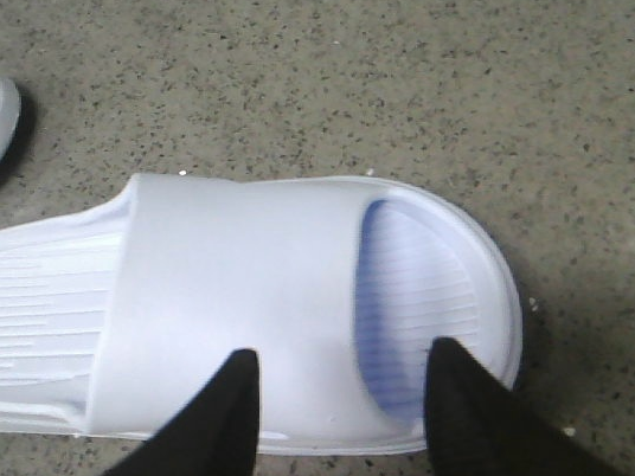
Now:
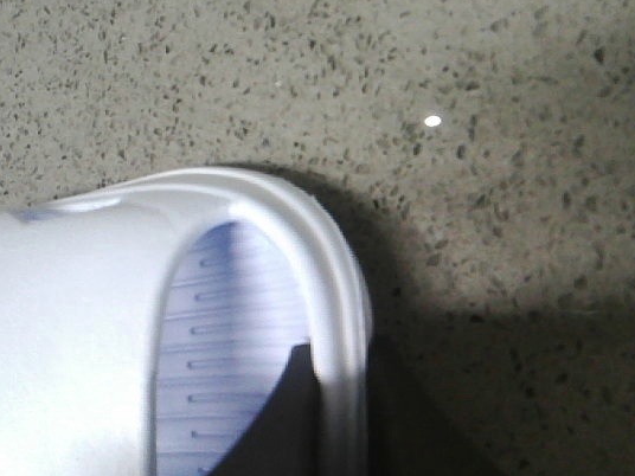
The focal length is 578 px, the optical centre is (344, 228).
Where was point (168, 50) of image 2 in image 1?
[298, 108]
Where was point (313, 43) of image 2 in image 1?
[408, 117]
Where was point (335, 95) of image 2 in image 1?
[422, 148]
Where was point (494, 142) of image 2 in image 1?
[525, 183]
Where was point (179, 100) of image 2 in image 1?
[303, 138]
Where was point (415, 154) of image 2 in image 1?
[475, 186]
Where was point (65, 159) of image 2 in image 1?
[197, 167]
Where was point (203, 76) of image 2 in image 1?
[324, 126]
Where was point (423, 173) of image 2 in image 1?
[480, 196]
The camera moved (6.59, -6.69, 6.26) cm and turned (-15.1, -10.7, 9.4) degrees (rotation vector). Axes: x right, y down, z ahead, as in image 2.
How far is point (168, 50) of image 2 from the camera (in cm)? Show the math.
Same point in image 1: (298, 108)
Lens distortion: small
Corrected for the turn = (298, 108) rotated by (15.1, 10.7, -9.4) degrees = (373, -63)
Disparity in x = 373 - 168 = 205 px
Pixels from centre = 373 - 344 = 29 px
Depth = (focal length * move right - pixels from centre * move ahead) / disparity = (578 * 6.59 - 29 * 6.26) / 205 = (3809.02 - 181.54) / 205 = 3627.48 / 205 = 17.7 cm
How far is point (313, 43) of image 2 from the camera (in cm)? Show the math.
Same point in image 1: (408, 117)
Lens distortion: small
Corrected for the turn = (408, 117) rotated by (15.1, 10.7, -9.4) degrees = (497, -82)
Disparity in x = 497 - 313 = 184 px
Pixels from centre = 497 - 344 = 153 px
Depth = (focal length * move right - pixels from centre * move ahead) / disparity = (578 * 6.59 - 153 * 6.26) / 184 = (3809.02 - 957.78) / 184 = 2851.24 / 184 = 15.5 cm
